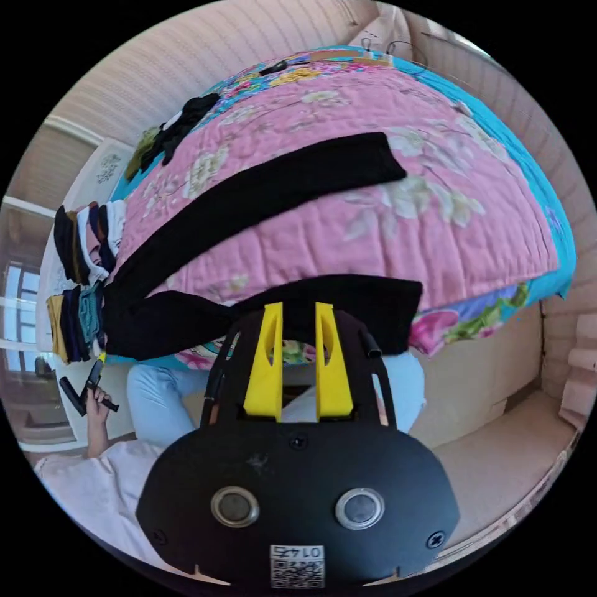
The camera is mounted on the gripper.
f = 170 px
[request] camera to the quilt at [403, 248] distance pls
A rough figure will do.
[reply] About 18 cm
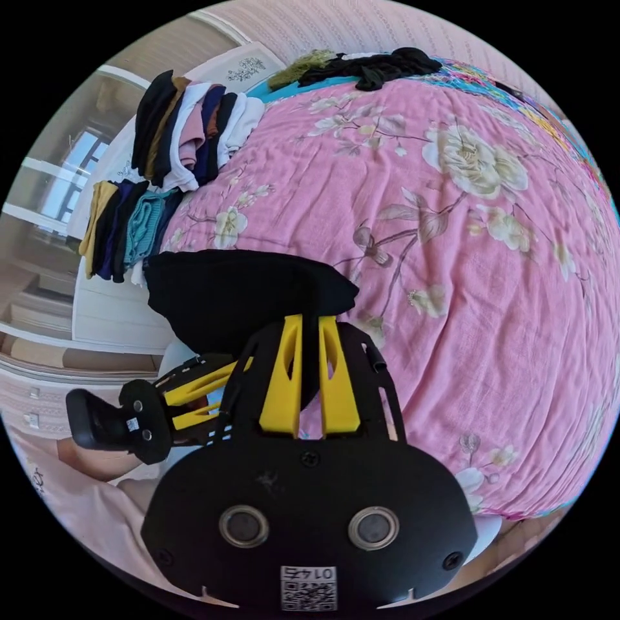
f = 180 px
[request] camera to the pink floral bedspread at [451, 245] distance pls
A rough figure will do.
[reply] About 13 cm
